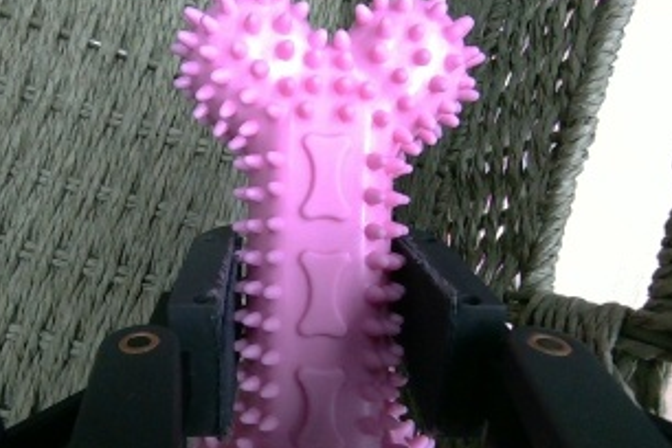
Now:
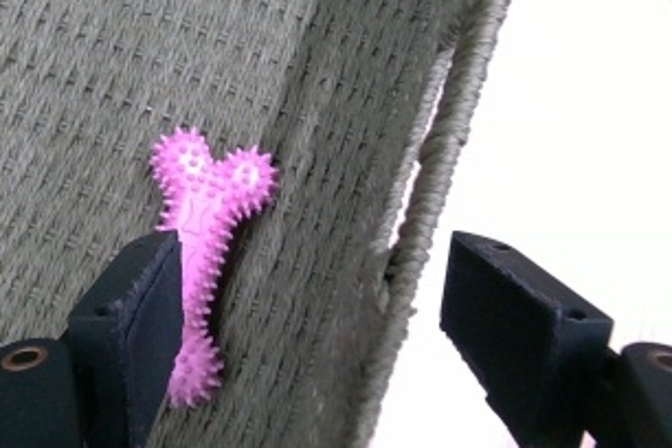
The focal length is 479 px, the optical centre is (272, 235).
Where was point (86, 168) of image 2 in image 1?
[70, 152]
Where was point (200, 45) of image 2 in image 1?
out of view
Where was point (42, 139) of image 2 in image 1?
[1, 113]
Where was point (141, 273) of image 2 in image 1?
on the gripper
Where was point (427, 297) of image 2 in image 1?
hidden
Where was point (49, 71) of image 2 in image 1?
[1, 9]
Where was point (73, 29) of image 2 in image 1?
out of view
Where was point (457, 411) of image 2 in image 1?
hidden
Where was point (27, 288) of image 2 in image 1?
[1, 327]
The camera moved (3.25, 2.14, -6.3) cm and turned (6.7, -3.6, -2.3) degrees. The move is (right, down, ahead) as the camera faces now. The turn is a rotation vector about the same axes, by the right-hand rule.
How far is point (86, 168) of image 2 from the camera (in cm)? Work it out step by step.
Match in image 1: (70, 152)
Lens distortion: small
With the camera's turn undone = (70, 152) rotated by (-6.7, 3.6, 2.3) degrees = (109, 203)
Shift in y = 203 - 168 = 35 px
Pixels from centre = 203 - 235 = -32 px
Depth = (focal length * move down - pixels from centre * move ahead) / shift = (479 * 2.14 - (-32) * (-6.3)) / 35 = (1025.06 - 201.6) / 35 = 823.46 / 35 = 23.5 cm
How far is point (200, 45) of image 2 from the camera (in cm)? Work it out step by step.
Match in image 1: out of view, so can't triangulate
Depth ≈ 24.4 cm
